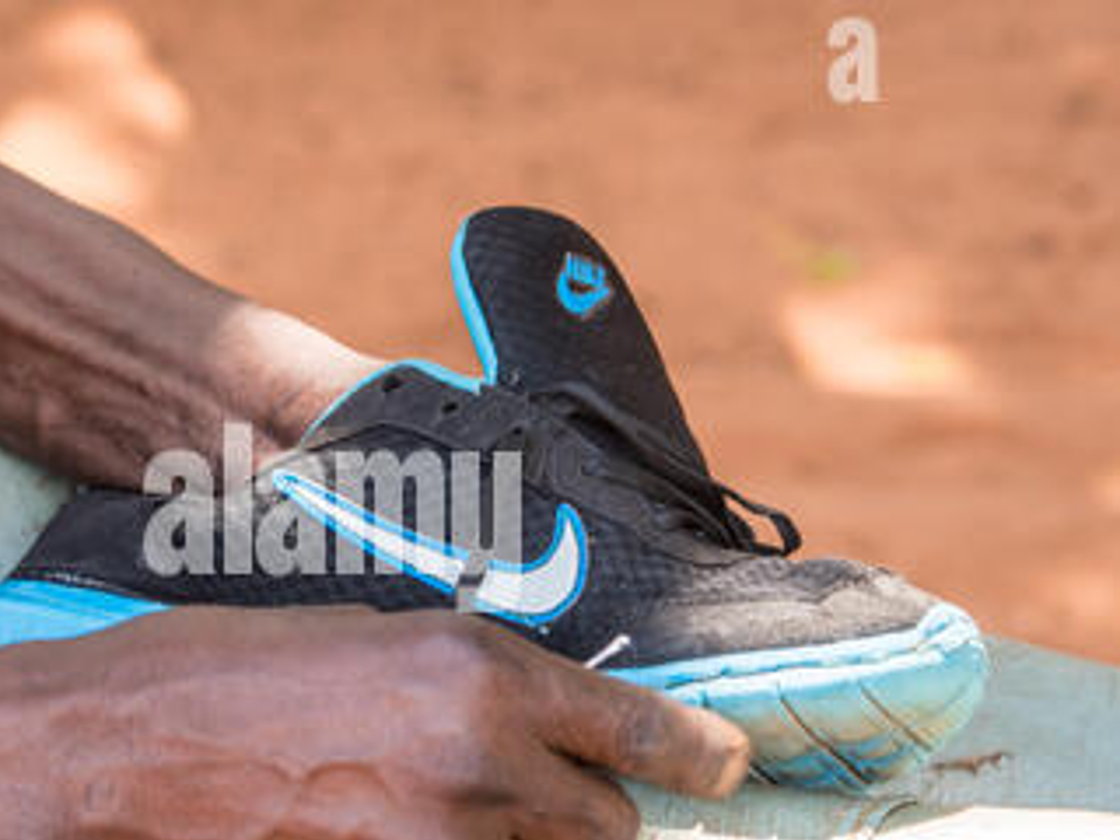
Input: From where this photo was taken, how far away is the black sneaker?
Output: 29.0in
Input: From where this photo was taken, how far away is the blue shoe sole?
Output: 27.3in
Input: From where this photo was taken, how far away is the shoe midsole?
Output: 29.3in
